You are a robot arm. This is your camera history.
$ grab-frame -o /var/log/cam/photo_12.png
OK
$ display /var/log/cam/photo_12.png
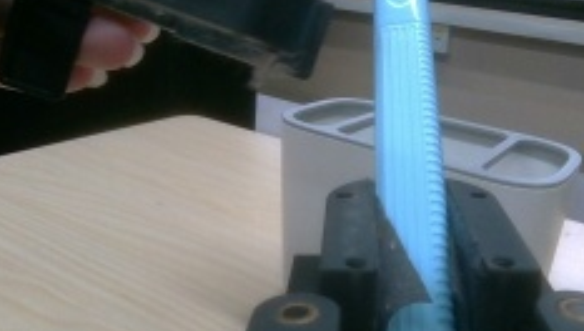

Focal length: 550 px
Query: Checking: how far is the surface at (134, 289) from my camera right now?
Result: 13.2 inches
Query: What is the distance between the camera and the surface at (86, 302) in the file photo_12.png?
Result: 12.6 inches
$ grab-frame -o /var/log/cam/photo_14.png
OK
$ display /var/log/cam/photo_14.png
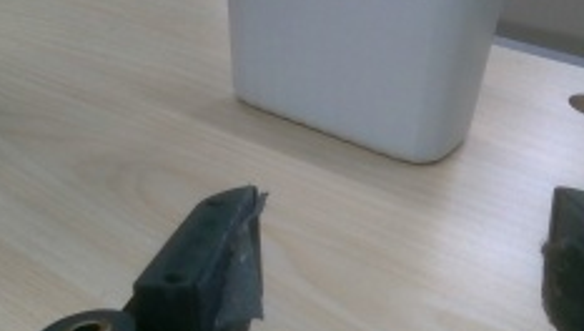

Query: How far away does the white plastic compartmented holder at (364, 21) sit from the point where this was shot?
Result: 10.3 inches
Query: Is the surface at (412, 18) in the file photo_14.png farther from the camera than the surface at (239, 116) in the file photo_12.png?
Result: no
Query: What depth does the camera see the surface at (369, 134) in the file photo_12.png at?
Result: 11.7 inches
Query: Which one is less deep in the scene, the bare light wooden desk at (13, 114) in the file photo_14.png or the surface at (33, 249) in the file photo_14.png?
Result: the surface at (33, 249) in the file photo_14.png
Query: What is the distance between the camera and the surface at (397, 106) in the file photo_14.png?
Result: 10.7 inches
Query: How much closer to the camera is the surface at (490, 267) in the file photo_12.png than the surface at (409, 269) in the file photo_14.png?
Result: 5.9 inches
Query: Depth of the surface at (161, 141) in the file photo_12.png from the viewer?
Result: 23.0 inches
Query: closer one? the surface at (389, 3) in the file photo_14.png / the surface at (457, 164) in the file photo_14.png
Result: the surface at (389, 3) in the file photo_14.png
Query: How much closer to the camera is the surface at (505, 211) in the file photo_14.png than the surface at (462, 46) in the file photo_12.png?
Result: 51.2 inches
